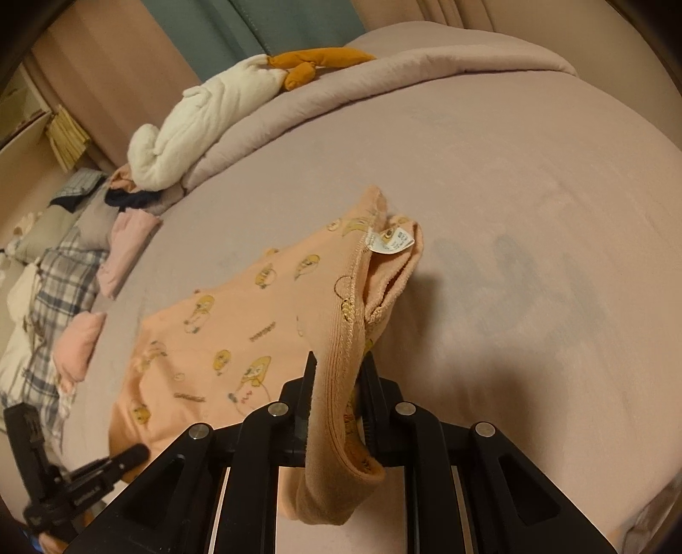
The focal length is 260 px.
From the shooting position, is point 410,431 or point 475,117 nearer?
point 410,431

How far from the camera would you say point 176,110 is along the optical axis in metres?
0.505

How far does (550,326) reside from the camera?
0.129 meters

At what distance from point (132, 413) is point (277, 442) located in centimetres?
26.3

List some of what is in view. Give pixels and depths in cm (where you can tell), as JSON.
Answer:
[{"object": "ribbed neckband", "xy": [341, 341]}, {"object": "rolled mauve quilt", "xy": [383, 77], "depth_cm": 40.4}]

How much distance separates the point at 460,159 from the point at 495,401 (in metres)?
0.245

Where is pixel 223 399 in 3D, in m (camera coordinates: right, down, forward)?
(-0.089, 0.081, 0.174)

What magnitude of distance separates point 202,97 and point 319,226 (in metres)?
0.580

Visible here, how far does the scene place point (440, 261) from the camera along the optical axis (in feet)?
0.623

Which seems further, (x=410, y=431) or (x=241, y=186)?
(x=241, y=186)

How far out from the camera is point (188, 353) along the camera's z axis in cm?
22.0

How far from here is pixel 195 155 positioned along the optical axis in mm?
540

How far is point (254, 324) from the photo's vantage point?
0.646ft

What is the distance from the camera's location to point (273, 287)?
0.210 m

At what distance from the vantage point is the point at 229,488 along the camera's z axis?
0.146 feet

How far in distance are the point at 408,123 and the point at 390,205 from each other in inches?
7.65

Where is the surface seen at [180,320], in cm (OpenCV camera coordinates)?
(-18.0, 3.1, 25.5)

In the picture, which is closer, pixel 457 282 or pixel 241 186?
pixel 457 282
